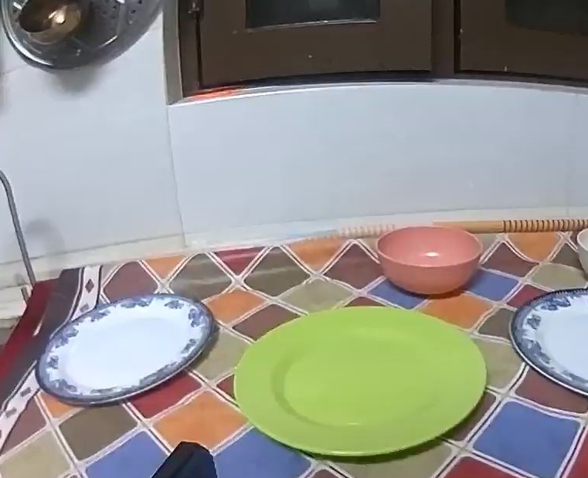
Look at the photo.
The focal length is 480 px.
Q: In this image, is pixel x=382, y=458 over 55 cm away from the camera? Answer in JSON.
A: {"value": false}
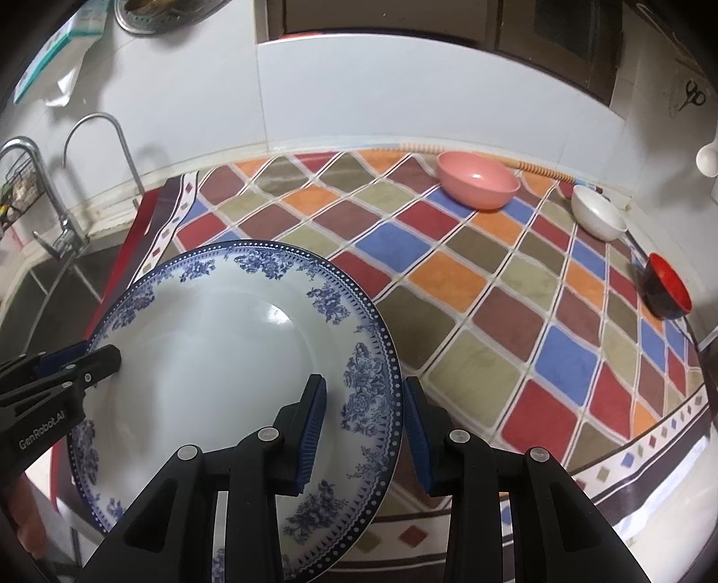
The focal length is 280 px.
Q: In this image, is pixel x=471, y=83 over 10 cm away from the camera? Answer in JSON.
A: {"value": true}
